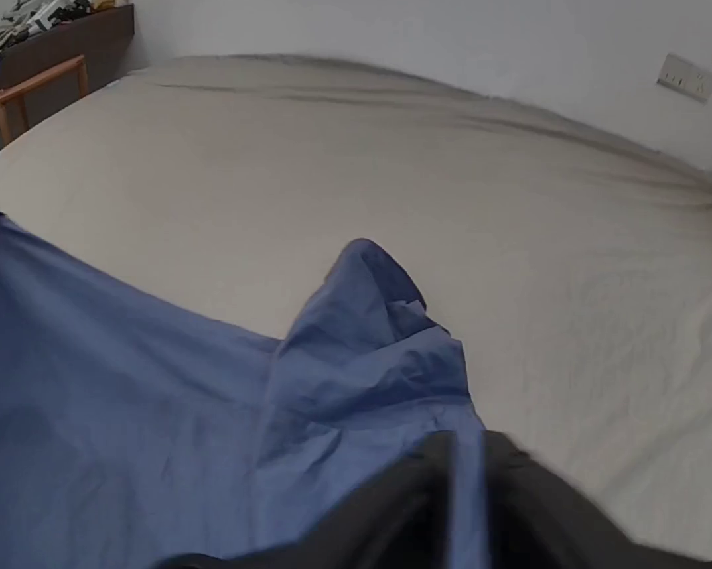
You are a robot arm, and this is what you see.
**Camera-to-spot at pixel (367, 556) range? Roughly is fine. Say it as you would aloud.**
Sixty millimetres.

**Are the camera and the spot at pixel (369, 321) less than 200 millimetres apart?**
No.

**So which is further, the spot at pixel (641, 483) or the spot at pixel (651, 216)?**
The spot at pixel (651, 216).

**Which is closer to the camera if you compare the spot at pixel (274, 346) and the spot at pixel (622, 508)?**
The spot at pixel (622, 508).

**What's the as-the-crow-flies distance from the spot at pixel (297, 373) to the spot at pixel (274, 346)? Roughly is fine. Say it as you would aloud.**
Fifty-five millimetres.

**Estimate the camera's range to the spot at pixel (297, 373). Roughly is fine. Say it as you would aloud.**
Two hundred eighty-seven millimetres.

